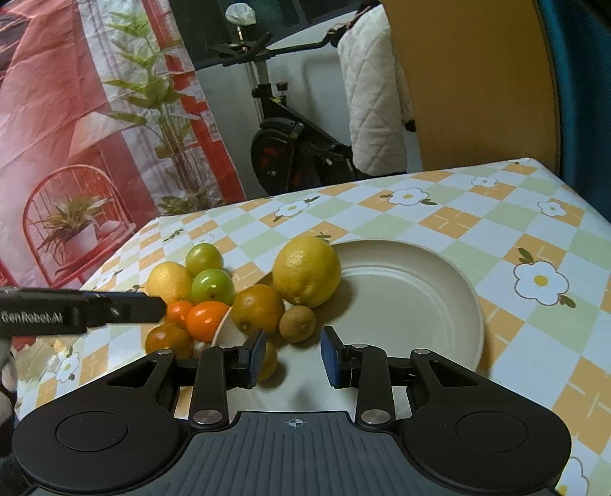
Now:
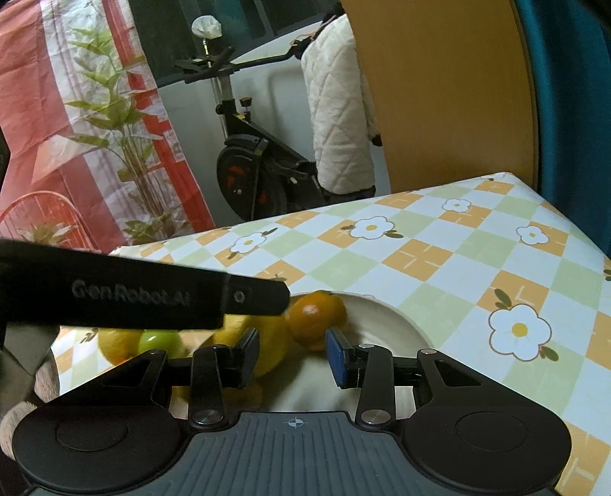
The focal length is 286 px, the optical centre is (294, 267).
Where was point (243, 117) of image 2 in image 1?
[279, 101]
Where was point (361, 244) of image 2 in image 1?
[399, 209]
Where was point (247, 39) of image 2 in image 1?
[281, 27]
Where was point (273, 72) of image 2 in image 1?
[308, 59]
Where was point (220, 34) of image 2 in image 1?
[254, 21]
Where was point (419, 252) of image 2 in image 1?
[451, 216]
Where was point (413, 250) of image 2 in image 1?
[446, 215]
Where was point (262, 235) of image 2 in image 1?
[305, 202]
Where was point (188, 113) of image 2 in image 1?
[223, 96]
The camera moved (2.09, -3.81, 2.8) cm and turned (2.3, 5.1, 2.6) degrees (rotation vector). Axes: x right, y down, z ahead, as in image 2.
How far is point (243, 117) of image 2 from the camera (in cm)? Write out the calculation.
Same point in image 1: (279, 101)
Lens distortion: too large to triangulate
Depth by eye ≈ 109.2 cm
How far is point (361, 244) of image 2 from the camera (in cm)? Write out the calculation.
Same point in image 1: (399, 209)
Lens distortion: too large to triangulate
Depth by eye ≈ 32.3 cm
